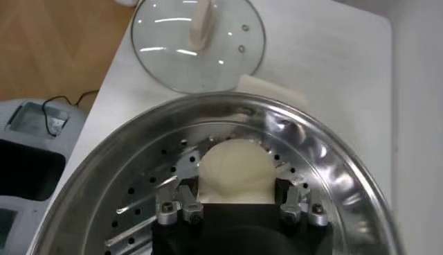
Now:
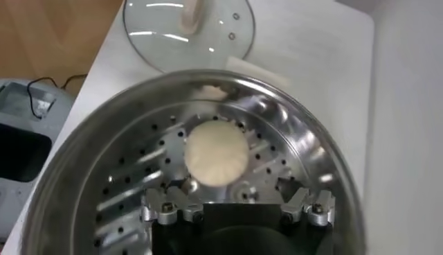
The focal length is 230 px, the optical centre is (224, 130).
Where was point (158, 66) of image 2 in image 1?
[167, 84]
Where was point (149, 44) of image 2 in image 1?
[158, 61]
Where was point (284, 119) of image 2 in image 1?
[304, 140]
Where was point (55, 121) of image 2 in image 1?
[69, 139]
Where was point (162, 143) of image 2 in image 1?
[173, 169]
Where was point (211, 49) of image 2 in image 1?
[221, 62]
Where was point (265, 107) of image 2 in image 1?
[282, 128]
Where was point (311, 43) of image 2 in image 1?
[325, 51]
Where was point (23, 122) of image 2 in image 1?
[39, 141]
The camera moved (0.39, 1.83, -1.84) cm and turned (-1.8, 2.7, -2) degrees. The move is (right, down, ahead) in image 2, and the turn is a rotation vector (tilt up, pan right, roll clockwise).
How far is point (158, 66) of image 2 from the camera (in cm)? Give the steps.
In image 1: (167, 84)
Lens distortion: small
Without the rotation = (167, 84) rotated by (1.8, -2.7, 2) degrees = (157, 74)
Shift in y = 74 - 66 = 8 px, too small to triangulate
Depth by eye ≈ 45.8 cm
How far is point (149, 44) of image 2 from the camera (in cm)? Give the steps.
In image 1: (158, 61)
Lens distortion: small
Without the rotation = (158, 61) rotated by (1.8, -2.7, 2) degrees = (148, 49)
Shift in y = 49 - 44 = 5 px, too small to triangulate
Depth by eye ≈ 46.8 cm
